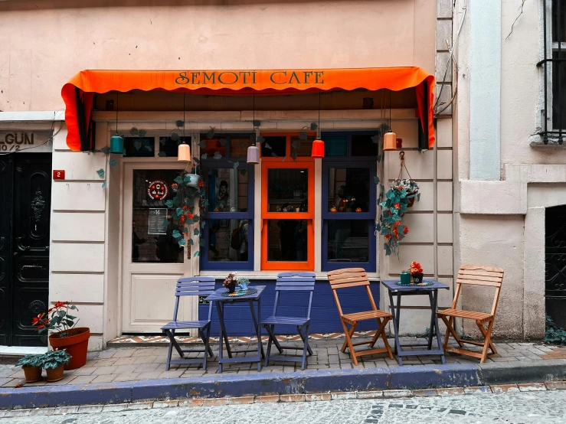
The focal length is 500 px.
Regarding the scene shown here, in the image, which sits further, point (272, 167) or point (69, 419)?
point (272, 167)

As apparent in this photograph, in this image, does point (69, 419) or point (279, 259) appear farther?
point (279, 259)

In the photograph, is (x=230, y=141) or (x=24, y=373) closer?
(x=24, y=373)

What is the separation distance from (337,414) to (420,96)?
3935 mm

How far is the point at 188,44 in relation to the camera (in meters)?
6.84

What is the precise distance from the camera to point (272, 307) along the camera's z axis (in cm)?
704

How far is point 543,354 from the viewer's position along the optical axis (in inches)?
225

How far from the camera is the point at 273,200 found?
717cm

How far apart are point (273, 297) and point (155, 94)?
329 centimetres

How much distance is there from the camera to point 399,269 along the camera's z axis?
664 cm

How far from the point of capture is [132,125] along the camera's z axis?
6941mm

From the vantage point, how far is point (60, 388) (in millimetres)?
5336

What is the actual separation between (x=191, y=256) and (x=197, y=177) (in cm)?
113

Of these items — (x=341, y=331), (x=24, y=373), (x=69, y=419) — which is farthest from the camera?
(x=341, y=331)

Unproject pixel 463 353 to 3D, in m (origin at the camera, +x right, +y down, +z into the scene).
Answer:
(2.05, 1.61, 5.64)

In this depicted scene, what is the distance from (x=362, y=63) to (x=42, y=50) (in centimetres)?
443

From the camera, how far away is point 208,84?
6059mm

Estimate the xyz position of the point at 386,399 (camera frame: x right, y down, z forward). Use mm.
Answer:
(1054, 1909, 5062)

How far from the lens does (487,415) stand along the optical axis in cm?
450

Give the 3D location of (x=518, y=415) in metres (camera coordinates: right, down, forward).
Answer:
(2.11, 1.84, 4.46)

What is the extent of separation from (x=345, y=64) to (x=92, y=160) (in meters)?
3.70

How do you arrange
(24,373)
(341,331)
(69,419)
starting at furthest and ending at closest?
1. (341,331)
2. (24,373)
3. (69,419)

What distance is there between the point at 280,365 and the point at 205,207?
253cm
